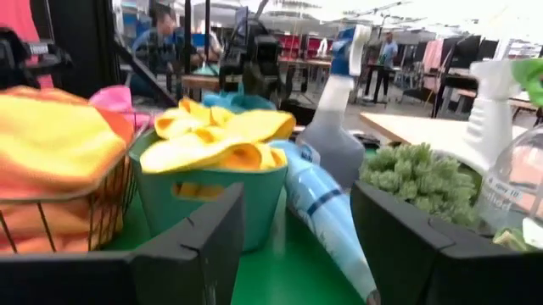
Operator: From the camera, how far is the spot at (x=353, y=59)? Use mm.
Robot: 344
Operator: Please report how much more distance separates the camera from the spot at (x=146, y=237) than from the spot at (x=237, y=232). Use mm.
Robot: 262
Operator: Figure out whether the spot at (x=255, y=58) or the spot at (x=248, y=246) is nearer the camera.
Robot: spot at (x=248, y=246)
